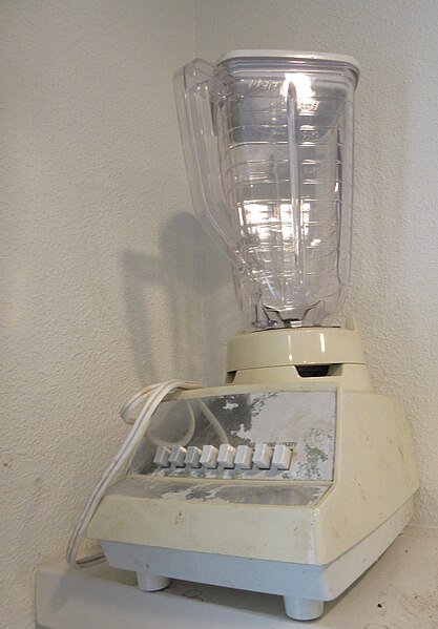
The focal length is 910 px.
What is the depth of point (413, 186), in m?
0.750
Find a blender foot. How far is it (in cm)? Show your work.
Location: (303, 608)
Endpoints: (285, 606), (322, 610)
Size in the image = sqrt((322 - 285)**2 + (610 - 606)**2) = 37 px
Actual size ~ 2.2 cm
Depth = focal length * actual size / size in the image = 910 * 2.2 / 37 = 54.1 cm
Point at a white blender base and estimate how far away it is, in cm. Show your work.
Location: (259, 571)
Endpoints: (112, 565), (386, 548)
Size in the image = sqrt((386 - 112)**2 + (565 - 548)**2) = 275 px
Actual size ~ 16.3 cm
Depth = focal length * actual size / size in the image = 910 * 16.3 / 275 = 53.9 cm
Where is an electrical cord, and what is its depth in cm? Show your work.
Location: (121, 460)
Endpoints: (68, 561), (169, 380)
Size in the image = sqrt((169 - 68)**2 + (561 - 380)**2) = 207 px
Actual size ~ 14.4 cm
Depth = focal length * actual size / size in the image = 910 * 14.4 / 207 = 63.3 cm
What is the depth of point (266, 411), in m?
0.597
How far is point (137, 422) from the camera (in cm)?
63.9
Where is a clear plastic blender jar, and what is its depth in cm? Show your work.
Location: (274, 176)
Endpoints: (253, 50), (299, 323)
Size in the image = sqrt((299 - 253)**2 + (323 - 50)**2) = 277 px
Actual size ~ 21.8 cm
Depth = focal length * actual size / size in the image = 910 * 21.8 / 277 = 71.6 cm
